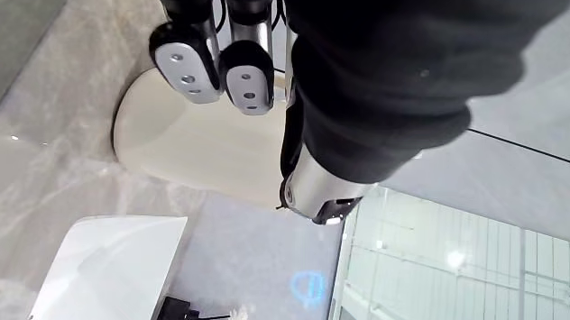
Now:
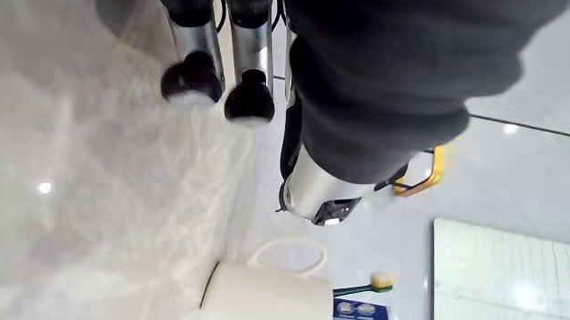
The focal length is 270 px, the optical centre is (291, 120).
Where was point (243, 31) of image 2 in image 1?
on the gripper
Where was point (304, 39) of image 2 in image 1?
on the gripper
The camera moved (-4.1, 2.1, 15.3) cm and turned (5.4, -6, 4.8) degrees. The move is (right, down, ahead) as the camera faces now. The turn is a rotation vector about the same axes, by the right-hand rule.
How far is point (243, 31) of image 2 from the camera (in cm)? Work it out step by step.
In image 1: it moves with the camera, so can't triangulate
Depth by eye: about 11.0 cm
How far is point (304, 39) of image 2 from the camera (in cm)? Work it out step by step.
In image 1: it moves with the camera, so can't triangulate
Depth by eye: about 6.3 cm
